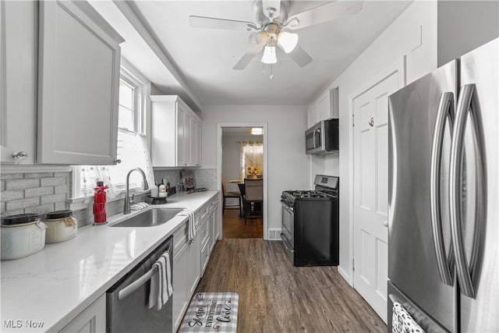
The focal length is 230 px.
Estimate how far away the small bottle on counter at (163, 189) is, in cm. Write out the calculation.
Endpoints: (162, 179), (163, 197)
Physical span: about 20.6 cm
Apparent span = sqrt((163 - 162)^2 + (197 - 179)^2) = 18 px
Distance = focal length * physical span / apparent span = 230 * 20.6 / 18 = 263.2 cm
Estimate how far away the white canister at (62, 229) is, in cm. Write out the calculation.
Endpoints: (60, 210), (60, 242)
Physical span: about 17.1 cm
Apparent span = 242 - 210 = 32 px
Distance = focal length * physical span / apparent span = 230 * 17.1 / 32 = 122.9 cm
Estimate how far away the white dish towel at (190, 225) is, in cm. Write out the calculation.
Endpoints: (182, 211), (193, 240)
Physical span: about 27.0 cm
Apparent span = sqrt((193 - 182)^2 + (240 - 211)^2) = 31 px
Distance = focal length * physical span / apparent span = 230 * 27.0 / 31 = 200.3 cm
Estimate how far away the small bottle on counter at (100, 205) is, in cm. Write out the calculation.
Endpoints: (100, 180), (99, 224)
Physical span: about 31.2 cm
Apparent span = sqrt((100 - 99)^2 + (224 - 180)^2) = 44 px
Distance = focal length * physical span / apparent span = 230 * 31.2 / 44 = 163.1 cm
